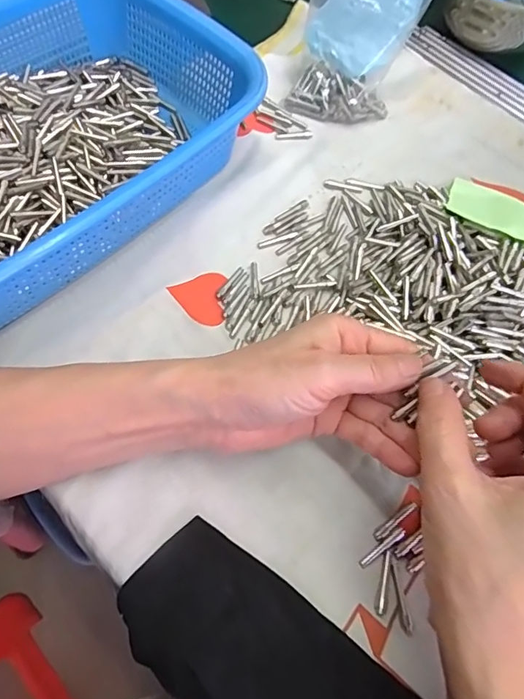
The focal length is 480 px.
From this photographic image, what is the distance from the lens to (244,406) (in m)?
0.223

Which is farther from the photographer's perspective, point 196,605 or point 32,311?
point 32,311

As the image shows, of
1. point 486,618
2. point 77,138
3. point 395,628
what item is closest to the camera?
point 486,618

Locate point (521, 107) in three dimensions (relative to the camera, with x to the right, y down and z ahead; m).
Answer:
(0.218, -0.207, 0.419)

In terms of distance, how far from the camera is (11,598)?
0.869 meters

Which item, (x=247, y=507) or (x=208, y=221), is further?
(x=208, y=221)

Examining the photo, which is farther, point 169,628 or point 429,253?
point 429,253

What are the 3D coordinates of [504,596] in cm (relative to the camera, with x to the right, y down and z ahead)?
(8.6, 8.8, 18.9)

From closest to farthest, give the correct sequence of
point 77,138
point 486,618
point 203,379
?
point 486,618 → point 203,379 → point 77,138

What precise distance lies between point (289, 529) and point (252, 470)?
0.035 m

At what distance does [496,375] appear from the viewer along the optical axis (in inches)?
9.12

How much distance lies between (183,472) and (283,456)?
2.26 inches

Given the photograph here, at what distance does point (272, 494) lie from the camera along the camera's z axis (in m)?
0.275

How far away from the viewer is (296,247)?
34.1 centimetres

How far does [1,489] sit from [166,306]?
0.138 metres

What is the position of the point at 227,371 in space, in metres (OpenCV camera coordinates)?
(-0.017, 0.009, 0.225)

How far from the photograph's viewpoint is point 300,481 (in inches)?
10.98

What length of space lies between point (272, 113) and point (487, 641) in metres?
0.372

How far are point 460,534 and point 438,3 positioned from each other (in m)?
0.478

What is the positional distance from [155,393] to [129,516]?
0.076 meters

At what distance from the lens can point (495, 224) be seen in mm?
339

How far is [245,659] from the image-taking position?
235mm

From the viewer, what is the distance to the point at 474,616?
0.630 feet
